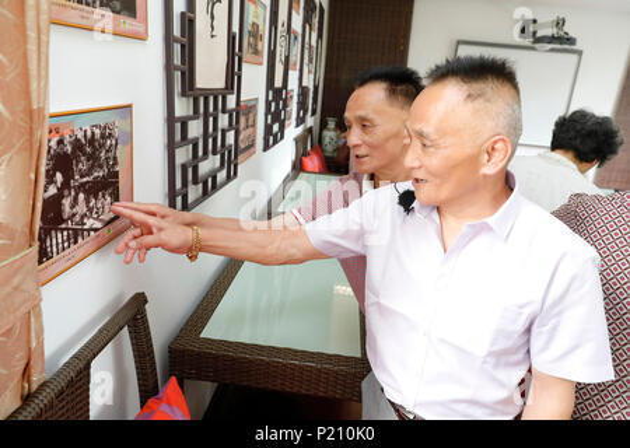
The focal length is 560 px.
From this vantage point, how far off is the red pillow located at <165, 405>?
about 108.2 cm
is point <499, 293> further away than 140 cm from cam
no
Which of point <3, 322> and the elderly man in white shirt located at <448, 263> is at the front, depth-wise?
point <3, 322>
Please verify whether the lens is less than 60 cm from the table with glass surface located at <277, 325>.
no
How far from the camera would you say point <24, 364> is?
about 79.3 cm
